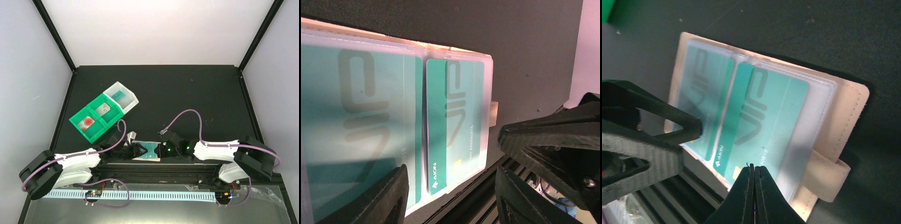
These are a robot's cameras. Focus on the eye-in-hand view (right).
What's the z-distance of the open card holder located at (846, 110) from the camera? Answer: 90 mm.
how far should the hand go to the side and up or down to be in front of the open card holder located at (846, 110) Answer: Right 45 mm, up 33 mm.
